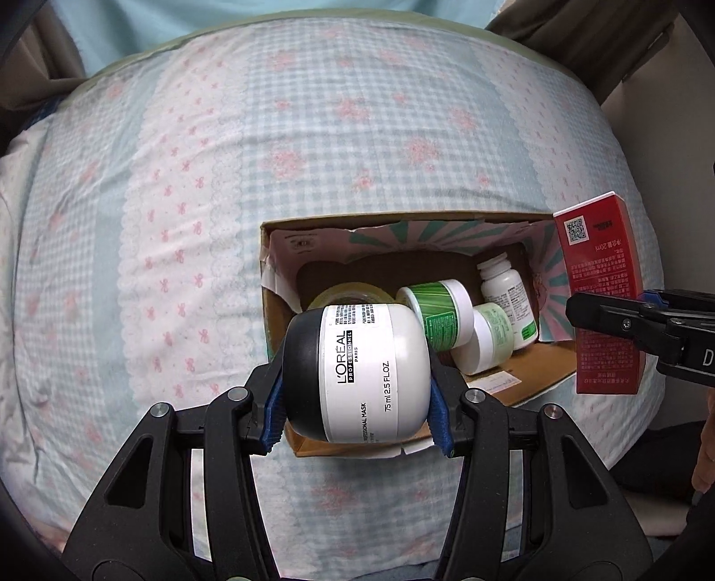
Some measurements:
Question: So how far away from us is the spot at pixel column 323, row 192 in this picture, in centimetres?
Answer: Depth: 29.4 cm.

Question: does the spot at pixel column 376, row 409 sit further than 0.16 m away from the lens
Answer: Nope.

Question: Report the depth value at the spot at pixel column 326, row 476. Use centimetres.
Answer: Estimated at 24.0 cm.

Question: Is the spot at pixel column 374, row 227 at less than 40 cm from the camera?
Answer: Yep.

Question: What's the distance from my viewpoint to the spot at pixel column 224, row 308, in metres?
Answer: 0.260 m.

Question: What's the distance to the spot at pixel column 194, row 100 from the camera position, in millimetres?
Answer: I'd say 295 mm.

